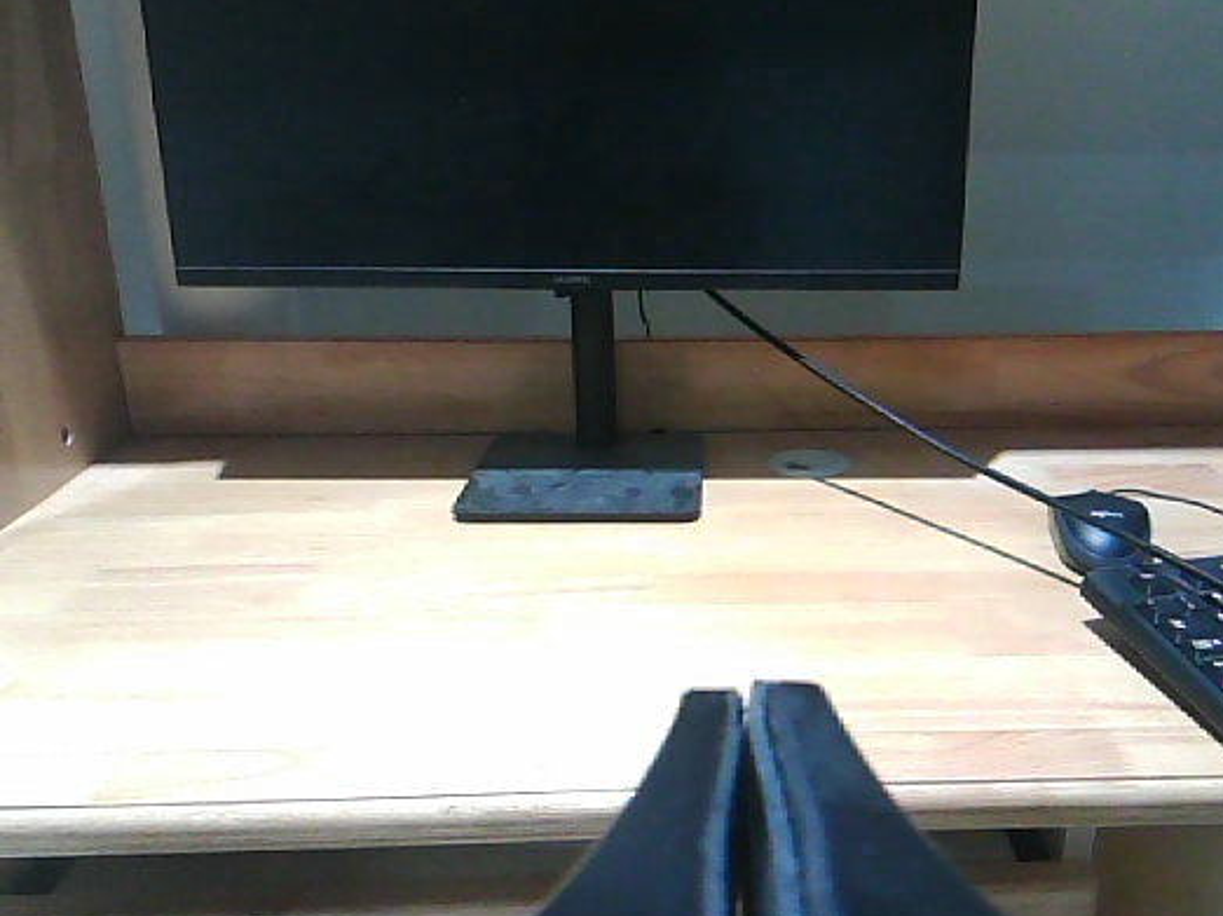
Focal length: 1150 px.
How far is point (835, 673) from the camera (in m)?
0.62
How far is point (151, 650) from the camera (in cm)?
63.4
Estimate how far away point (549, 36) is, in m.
0.77
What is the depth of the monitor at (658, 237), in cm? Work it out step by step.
True span ≈ 54.7 cm
Edges: (172, 237), (961, 237)
Span in the image = 961 - 172 = 789 px
Distance = focal length · true span / span in the image = 1150 · 54.7 / 789 = 79.7 cm
